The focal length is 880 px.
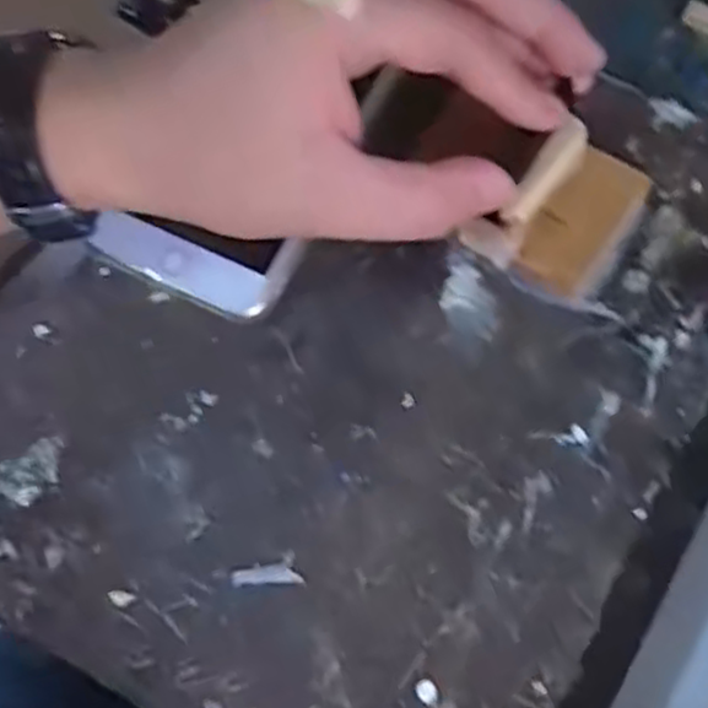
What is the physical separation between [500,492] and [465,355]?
53mm

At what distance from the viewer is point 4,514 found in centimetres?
32.9

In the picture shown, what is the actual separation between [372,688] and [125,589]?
9.3 cm

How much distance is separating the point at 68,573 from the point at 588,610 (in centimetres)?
18.3

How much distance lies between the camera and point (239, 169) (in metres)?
0.275

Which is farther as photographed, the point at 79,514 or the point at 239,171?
the point at 79,514

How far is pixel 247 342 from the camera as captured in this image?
33.3cm

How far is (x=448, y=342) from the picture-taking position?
0.327 metres

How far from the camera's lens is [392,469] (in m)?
0.315

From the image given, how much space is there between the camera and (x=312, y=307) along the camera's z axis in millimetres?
335

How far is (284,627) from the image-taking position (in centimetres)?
30.4

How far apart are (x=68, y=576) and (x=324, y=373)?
0.375ft

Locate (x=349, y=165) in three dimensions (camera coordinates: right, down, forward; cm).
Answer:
(-0.1, -5.7, 27.2)

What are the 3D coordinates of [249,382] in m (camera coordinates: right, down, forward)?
(-0.038, 0.011, 0.330)

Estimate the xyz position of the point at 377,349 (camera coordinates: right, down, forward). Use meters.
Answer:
(0.009, -0.002, 0.328)

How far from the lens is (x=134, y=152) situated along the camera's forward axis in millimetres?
280

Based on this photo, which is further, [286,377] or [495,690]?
[286,377]

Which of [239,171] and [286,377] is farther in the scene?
[286,377]

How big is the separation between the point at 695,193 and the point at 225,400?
19.6cm

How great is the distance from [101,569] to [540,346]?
176 mm

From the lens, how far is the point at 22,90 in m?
0.293
